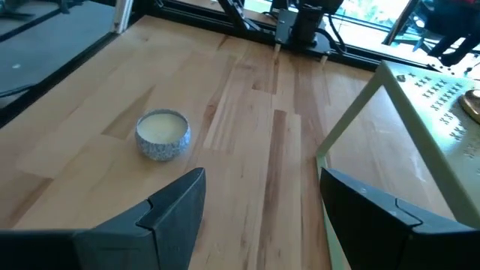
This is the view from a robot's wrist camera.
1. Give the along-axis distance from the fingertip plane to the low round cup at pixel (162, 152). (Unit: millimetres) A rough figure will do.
148 mm
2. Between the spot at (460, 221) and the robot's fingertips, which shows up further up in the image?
the robot's fingertips
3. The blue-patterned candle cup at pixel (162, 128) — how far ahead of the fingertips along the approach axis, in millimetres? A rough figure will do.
175 mm
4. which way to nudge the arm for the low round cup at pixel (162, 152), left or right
left
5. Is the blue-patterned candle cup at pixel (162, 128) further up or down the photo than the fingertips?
up
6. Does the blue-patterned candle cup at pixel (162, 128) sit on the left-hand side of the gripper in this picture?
yes
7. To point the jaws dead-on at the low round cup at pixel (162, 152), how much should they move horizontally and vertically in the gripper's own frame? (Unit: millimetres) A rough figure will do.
left 103 mm, then down 56 mm
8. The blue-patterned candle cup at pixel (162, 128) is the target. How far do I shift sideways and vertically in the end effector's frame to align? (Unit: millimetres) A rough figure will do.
left 109 mm, then down 37 mm
